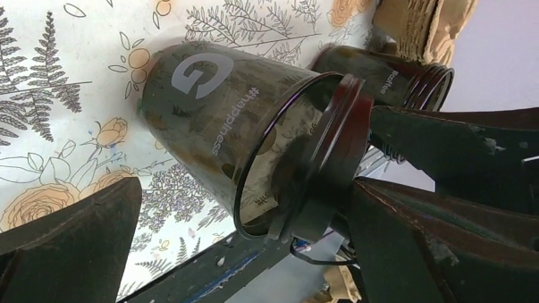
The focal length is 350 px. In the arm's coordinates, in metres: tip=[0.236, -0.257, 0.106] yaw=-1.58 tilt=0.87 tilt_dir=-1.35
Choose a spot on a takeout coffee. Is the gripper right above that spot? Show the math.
Takeout coffee: pixel (208, 119)
Where the gripper would land: (242, 186)
Gap right in the picture: about 0.008 m (as if seen from straight overhead; perspective puts the point's pixel left of the landing spot)
Gap up in the picture: about 0.018 m
Picture right, in the arm's axes = (cos(yaw), sin(yaw)) = (cos(-1.58), sin(-1.58)) = (-0.009, -1.000)
Picture up, in the arm's axes = (-sin(yaw), cos(yaw)) = (1.000, -0.009)
Move = gap right * picture right + gap up * picture up = 0.008 * (-0.009, -1.000) + 0.018 * (1.000, -0.009) = (0.018, -0.008) m
Target = tip + move = (0.236, -0.257) + (0.018, -0.008) = (0.254, -0.265) m
Distance to move = sqrt(0.018^2 + (-0.008)^2) = 0.01970 m
Lined up (within 0.02 m)? 0.01970 < 0.02, so yes
